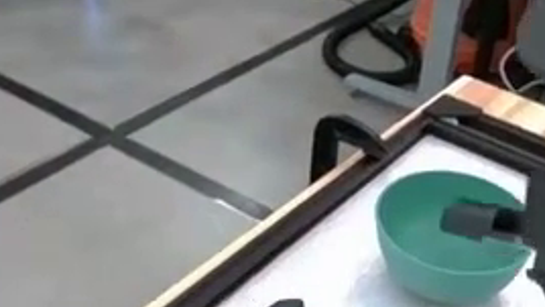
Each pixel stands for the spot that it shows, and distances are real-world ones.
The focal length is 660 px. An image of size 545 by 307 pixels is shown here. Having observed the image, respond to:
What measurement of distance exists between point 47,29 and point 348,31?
1.313 meters

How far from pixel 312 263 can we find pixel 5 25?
2.781 metres

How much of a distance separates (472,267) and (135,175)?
167.0 centimetres

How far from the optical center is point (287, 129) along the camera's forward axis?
2.470 m

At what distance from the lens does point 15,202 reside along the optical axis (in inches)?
80.65

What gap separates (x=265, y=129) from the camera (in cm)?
246.5

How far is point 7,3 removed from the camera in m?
3.311

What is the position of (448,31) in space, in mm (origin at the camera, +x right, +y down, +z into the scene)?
(640, -443, 2363)

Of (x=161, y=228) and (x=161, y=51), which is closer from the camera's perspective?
(x=161, y=228)

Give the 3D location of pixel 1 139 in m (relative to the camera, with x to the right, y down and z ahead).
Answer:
(-0.866, -0.038, 2.339)

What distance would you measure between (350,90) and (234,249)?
216.7cm

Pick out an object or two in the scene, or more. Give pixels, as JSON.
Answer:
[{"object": "dark green bowl", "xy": [446, 242]}]

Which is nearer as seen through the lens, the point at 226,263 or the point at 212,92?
the point at 226,263

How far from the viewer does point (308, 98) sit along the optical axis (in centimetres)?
268.4

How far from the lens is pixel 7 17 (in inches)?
125.01

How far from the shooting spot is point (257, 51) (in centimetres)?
303.7

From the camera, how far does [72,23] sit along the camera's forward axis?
316.3cm

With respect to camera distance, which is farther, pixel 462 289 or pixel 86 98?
pixel 86 98
